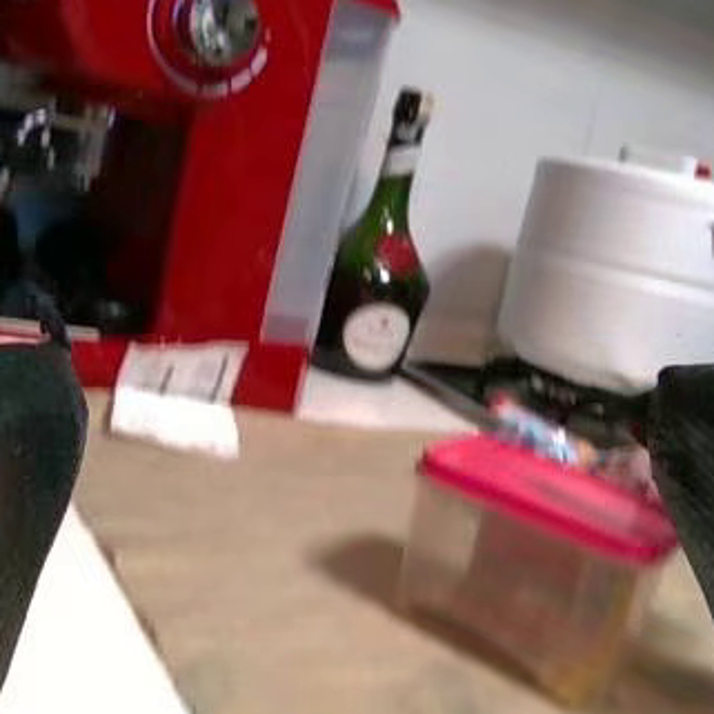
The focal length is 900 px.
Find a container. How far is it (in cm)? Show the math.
Pixel: (541, 532)
Edge pixels: (413, 505), (638, 618)
Size in pixels = √((638 − 413)² + (618 − 505)²) = 252 px
Real size ≈ 8.6 cm
Distance from the camera = focal length × real size ÷ size in pixels = 900 × 8.6 ÷ 252 = 30.7 cm
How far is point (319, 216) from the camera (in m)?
0.562
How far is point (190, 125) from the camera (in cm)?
51.1
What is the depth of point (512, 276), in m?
0.748
